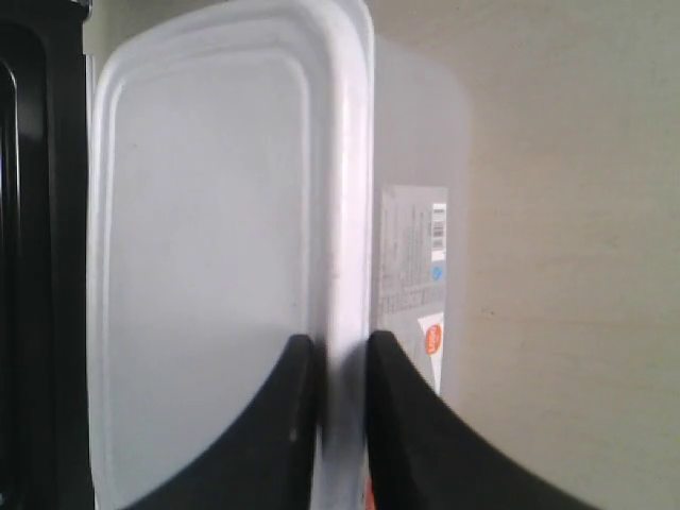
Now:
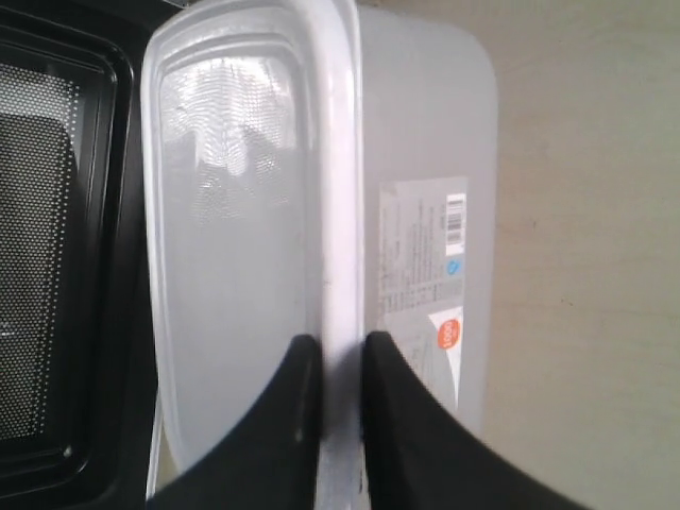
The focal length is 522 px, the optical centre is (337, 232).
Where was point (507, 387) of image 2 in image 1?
hidden
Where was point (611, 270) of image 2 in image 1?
[521, 262]
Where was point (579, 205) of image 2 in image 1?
[482, 188]
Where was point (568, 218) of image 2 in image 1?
[472, 203]
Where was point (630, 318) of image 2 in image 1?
[545, 316]
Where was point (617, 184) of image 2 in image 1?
[521, 160]
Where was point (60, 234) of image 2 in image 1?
out of view
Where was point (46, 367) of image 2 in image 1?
out of view
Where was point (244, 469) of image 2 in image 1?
on the gripper
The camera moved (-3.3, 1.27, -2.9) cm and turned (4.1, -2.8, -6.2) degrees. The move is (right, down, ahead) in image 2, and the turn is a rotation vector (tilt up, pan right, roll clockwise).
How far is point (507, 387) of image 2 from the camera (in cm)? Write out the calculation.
Same point in image 1: hidden, so can't triangulate
Depth ≈ 19.7 cm
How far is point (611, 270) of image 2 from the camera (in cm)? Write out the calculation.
Same point in image 1: (521, 262)
Lens distortion: small
Corrected for the turn = (521, 262) rotated by (-4.1, 2.8, 6.2) degrees = (545, 322)
Shift in x = 545 - 611 = -66 px
Pixels from centre = 545 - 337 = 208 px
Depth = (focal length * move right - pixels from centre * move ahead) / shift = (522 * (-3.3) - 208 * (-2.9)) / (-66) = (-1722.6 - (-603.2)) / (-66) = -1119.4 / (-66) = 17.0 cm
